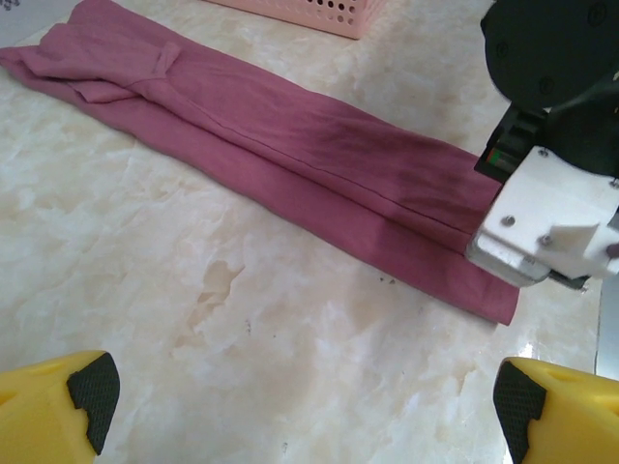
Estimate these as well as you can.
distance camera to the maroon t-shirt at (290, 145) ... 14.7 inches.
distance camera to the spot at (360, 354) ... 10.7 inches.
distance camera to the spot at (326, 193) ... 13.7 inches.
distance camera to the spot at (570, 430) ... 2.7 inches.
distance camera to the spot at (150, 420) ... 9.6 inches.
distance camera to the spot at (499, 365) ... 10.5 inches.
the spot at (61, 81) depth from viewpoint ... 16.7 inches.
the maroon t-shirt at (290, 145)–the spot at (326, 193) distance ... 2.6 inches.
